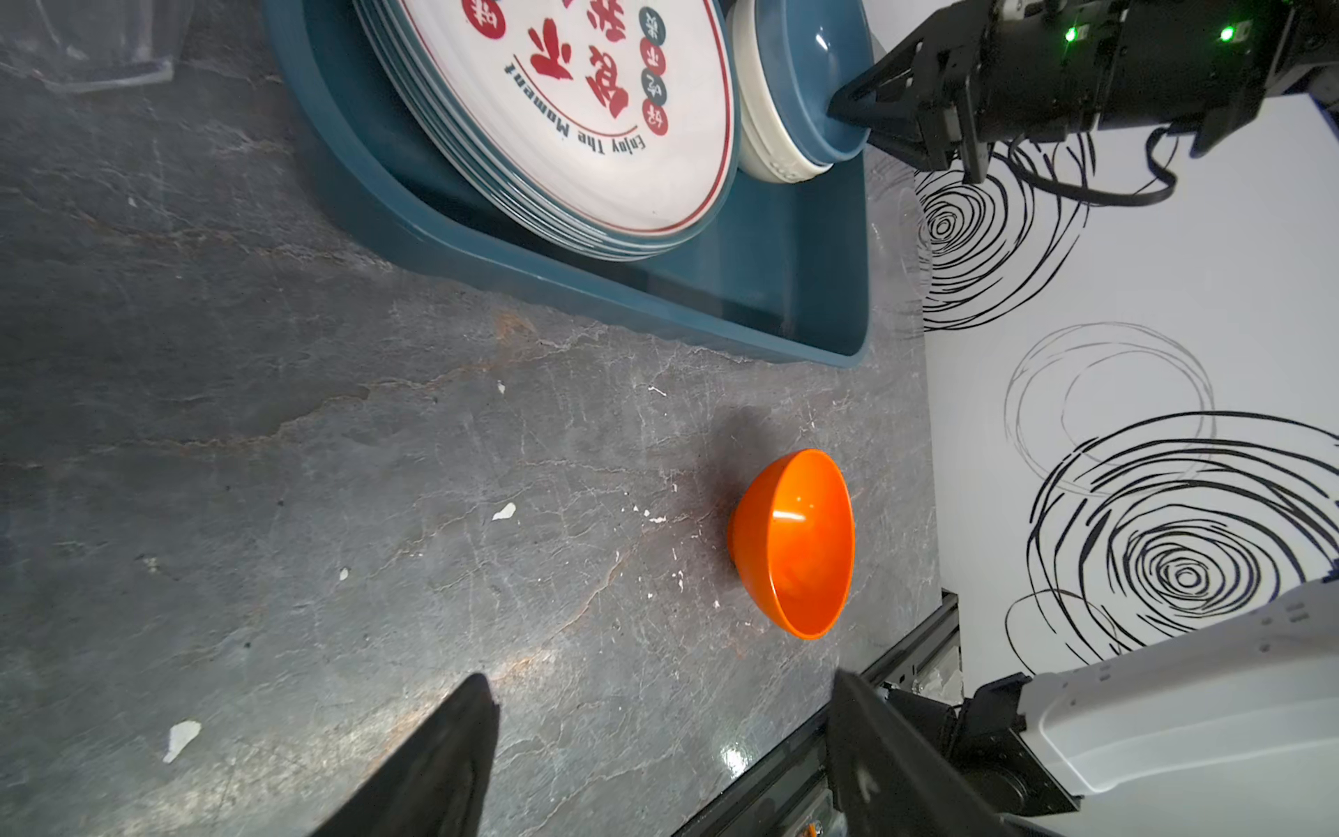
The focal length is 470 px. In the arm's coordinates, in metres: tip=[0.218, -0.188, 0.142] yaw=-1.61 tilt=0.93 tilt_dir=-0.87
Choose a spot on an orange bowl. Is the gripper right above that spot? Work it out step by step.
Orange bowl: at (792, 521)
Where the gripper would land: (421, 586)
Offset right in the image: about 0.247 m
Offset up in the image: about 0.011 m
Image right, in the arm's axes = (cos(yaw), sin(yaw)) = (cos(-1.61), sin(-1.61)) = (-0.039, -0.999)
Image up, in the arm's axes = (-sin(yaw), cos(yaw)) = (0.999, -0.039)
Move = offset right * image right + offset up * image up = 0.247 * (-0.039, -0.999) + 0.011 * (0.999, -0.039) = (0.001, -0.247) m
Target = tip + move = (0.218, -0.188) + (0.001, -0.247) = (0.219, -0.435) m
Distance to move = sqrt(0.001^2 + (-0.247)^2) = 0.247 m
Lined up (within 0.02 m)? 0.247 >= 0.02, so no
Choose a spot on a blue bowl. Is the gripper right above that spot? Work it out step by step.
Blue bowl: at (816, 47)
Where the gripper would land: (421, 586)
Offset right in the image: about 0.216 m
Offset up in the image: about 0.319 m
Image right, in the arm's axes = (cos(yaw), sin(yaw)) = (cos(-1.61), sin(-1.61)) = (-0.039, -0.999)
Image up, in the arm's axes = (-sin(yaw), cos(yaw)) = (0.999, -0.039)
Move = offset right * image right + offset up * image up = 0.216 * (-0.039, -0.999) + 0.319 * (0.999, -0.039) = (0.310, -0.228) m
Target = tip + move = (0.218, -0.188) + (0.310, -0.228) = (0.528, -0.416) m
Distance to move = sqrt(0.310^2 + (-0.228)^2) = 0.385 m
Lined up (within 0.02 m)? 0.385 >= 0.02, so no
